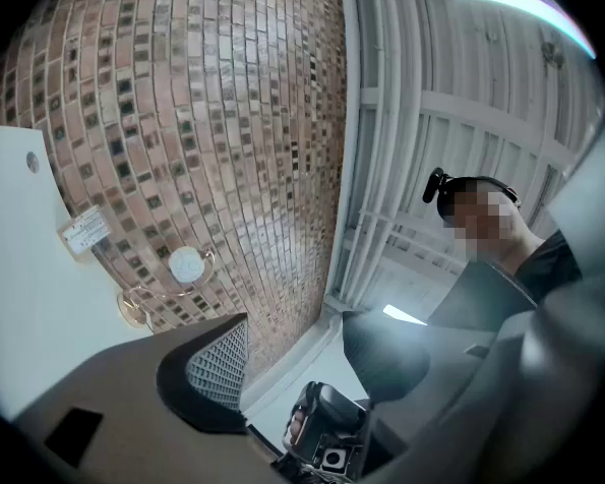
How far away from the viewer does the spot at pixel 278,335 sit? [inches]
Approx. 69.6 in.

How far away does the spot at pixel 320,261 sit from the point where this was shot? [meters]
Approx. 1.757 m.

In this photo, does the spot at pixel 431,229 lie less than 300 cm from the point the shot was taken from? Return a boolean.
True

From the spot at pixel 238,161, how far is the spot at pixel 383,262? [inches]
Approx. 77.1 in.

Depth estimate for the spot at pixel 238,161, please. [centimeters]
Approx. 58.0 cm.

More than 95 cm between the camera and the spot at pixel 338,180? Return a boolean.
True

